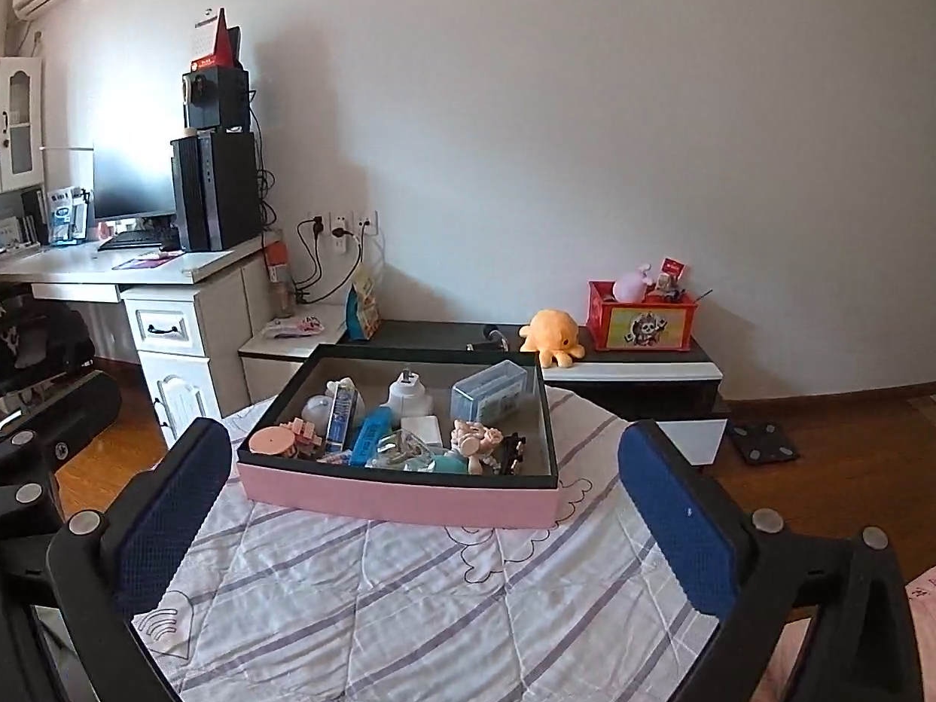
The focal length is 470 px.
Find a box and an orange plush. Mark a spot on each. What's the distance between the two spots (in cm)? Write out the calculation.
Box: at (352, 492), depth ≈ 36.1 cm
Orange plush: at (549, 335), depth ≈ 128.0 cm
Offset across the image ≈ 42.2 cm
Depth offset = 128.0 - 36.1 = 91.9 cm
Distance = √(offset across the image² + depth offset²) = √(42.2² + 91.9²) = 101.1 cm
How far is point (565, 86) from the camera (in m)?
1.33
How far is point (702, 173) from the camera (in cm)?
132.8
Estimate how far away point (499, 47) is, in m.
1.33
